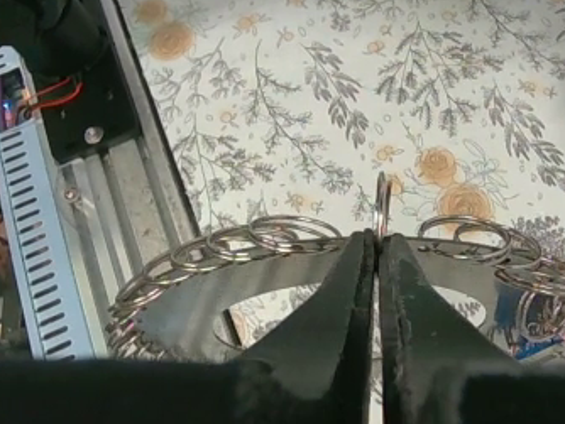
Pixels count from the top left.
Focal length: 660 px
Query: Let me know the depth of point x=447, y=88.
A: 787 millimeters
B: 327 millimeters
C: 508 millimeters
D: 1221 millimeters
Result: C
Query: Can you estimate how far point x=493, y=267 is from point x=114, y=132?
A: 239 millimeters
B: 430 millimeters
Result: B
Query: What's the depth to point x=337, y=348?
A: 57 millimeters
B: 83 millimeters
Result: B
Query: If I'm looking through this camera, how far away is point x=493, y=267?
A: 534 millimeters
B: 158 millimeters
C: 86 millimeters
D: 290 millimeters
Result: B
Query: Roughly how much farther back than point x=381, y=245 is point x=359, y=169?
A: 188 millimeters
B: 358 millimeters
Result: B
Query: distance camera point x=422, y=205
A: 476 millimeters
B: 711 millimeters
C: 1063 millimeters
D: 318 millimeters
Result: A
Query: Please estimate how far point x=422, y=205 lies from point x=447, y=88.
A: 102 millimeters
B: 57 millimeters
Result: A
